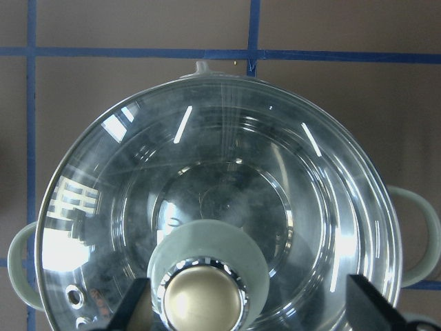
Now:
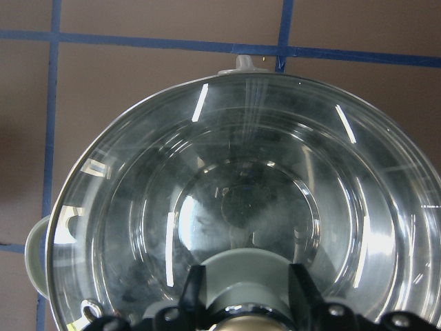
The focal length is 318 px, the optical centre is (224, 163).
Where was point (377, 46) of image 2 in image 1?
[341, 45]
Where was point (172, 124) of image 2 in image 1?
[146, 128]
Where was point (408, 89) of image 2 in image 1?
[373, 84]
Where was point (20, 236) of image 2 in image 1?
[6, 250]
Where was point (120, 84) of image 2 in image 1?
[98, 94]
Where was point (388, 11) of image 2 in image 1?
[349, 12]
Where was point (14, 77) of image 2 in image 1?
out of view
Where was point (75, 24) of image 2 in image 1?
[50, 38]
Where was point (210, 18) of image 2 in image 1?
[182, 27]
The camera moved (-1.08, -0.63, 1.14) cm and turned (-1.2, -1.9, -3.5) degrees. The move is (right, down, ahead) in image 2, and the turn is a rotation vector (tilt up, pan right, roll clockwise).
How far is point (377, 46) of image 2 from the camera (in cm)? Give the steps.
In image 1: (341, 45)
Lens distortion: small
Without the rotation = (341, 45) rotated by (1.2, 1.9, 3.5) degrees = (361, 44)
Shift in x = 361 - 377 = -16 px
Pixels from centre = 361 - 224 = 137 px
Depth = (focal length · move right - pixels from centre · move ahead) / shift = (318 · (-1.08) - 137 · 1.14) / (-16) = (-343.44 - 156.18) / (-16) = -499.62 / (-16) = 31.2 cm
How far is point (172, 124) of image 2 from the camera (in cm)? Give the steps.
In image 1: (146, 128)
Lens distortion: small
Without the rotation = (146, 128) rotated by (1.2, 1.9, 3.5) degrees = (159, 117)
Shift in x = 159 - 172 = -13 px
Pixels from centre = 159 - 224 = -65 px
Depth = (focal length · move right - pixels from centre · move ahead) / shift = (318 · (-1.08) - (-65) · 1.14) / (-13) = (-343.44 - (-74.1)) / (-13) = -269.34 / (-13) = 20.7 cm
